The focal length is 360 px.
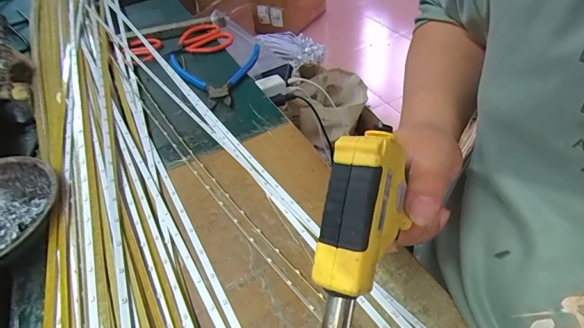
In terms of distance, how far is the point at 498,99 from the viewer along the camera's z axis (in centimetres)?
23.8

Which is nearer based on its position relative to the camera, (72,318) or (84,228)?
(72,318)

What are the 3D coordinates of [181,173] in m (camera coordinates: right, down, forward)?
(-0.112, 0.010, 0.369)

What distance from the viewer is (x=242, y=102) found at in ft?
1.472

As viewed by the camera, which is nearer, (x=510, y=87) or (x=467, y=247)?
(x=510, y=87)

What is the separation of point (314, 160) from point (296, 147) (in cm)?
2.8

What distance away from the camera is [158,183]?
35.5 centimetres

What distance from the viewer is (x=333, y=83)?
3.042ft

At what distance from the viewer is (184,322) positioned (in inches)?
10.04

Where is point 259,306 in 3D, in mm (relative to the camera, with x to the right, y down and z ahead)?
(-24, 105, 268)

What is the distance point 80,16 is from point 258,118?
0.398m

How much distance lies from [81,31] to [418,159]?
0.549 m

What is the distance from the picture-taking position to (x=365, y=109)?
85.3cm

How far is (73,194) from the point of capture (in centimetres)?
32.4

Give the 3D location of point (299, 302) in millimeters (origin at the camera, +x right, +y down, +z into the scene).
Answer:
(5, 103, 269)

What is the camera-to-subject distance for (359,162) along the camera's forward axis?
0.614ft

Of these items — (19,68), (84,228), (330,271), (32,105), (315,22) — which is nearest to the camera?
(330,271)

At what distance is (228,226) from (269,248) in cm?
4.4

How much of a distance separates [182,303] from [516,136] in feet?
0.834

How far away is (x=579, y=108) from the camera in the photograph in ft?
0.631

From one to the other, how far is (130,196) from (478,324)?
0.296m

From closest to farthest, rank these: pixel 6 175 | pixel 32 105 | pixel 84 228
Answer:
1. pixel 84 228
2. pixel 6 175
3. pixel 32 105

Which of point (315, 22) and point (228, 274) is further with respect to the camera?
point (315, 22)
